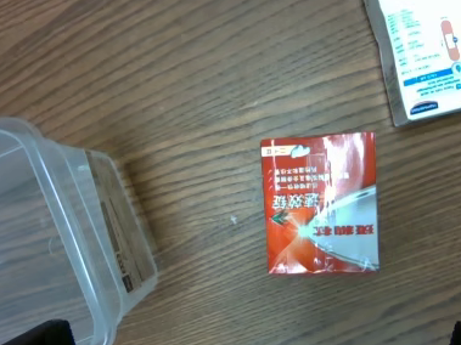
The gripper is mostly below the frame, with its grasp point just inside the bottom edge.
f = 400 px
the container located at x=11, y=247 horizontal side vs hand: left
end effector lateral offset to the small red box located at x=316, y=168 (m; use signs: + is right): 0.04
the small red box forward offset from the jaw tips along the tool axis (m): 0.16
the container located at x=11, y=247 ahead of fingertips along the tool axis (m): 0.19
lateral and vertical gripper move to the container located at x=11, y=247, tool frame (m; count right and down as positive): [-0.19, 0.09]
